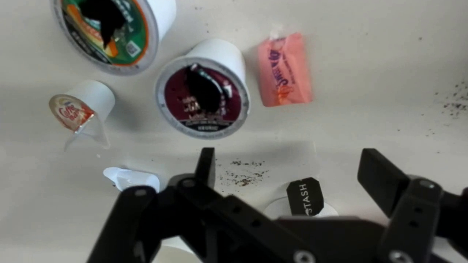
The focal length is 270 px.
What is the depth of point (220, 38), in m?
0.163
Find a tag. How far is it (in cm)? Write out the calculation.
Position in the image: (304, 191)
Edge pixels: (288, 202), (322, 194)
Size in pixels = sqrt((322 - 288)**2 + (202 - 194)**2) = 35 px
Real size ~ 2.8 cm
Distance = focal length * real size / size in pixels = 270 * 2.8 / 35 = 21.6 cm
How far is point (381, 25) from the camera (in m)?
0.146
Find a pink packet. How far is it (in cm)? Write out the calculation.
Position in the image: (285, 77)
Edge pixels: (279, 38), (288, 104)
Size in pixels = sqrt((288 - 279)**2 + (104 - 38)**2) = 67 px
Real size ~ 4.3 cm
Distance = focal length * real size / size in pixels = 270 * 4.3 / 67 = 17.3 cm
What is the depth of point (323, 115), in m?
0.185
